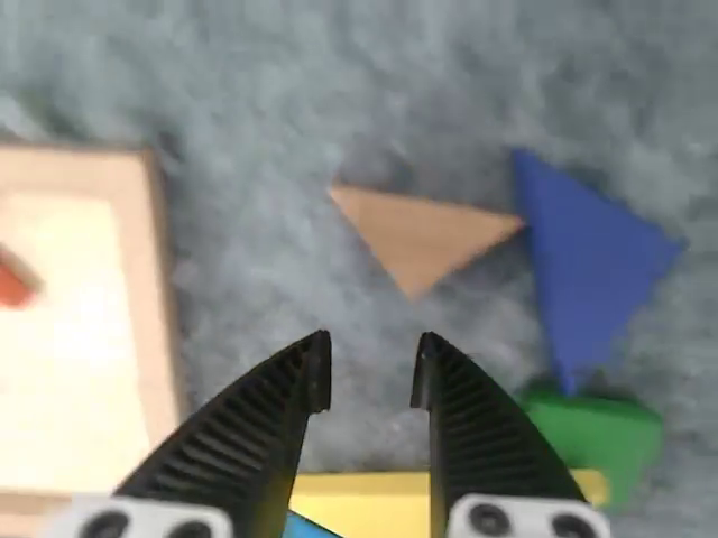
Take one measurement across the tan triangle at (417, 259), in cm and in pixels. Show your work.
Physical size ≈ 2.6 cm
Opposite edges: (411, 297), (427, 200)
Apparent size = sqrt((427 - 411)^2 + (297 - 200)^2) = 98 px
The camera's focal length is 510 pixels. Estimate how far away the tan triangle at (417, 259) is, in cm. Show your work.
Distance from the camera = focal length * physical size / apparent size = 510 * 2.6 / 98 = 13.5 cm
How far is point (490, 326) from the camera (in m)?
0.141
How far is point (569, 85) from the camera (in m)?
0.118
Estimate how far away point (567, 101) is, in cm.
11.9
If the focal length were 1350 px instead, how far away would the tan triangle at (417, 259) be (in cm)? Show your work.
Distance from the camera = focal length * physical size / apparent size = 1350 * 2.6 / 98 = 35.8 cm
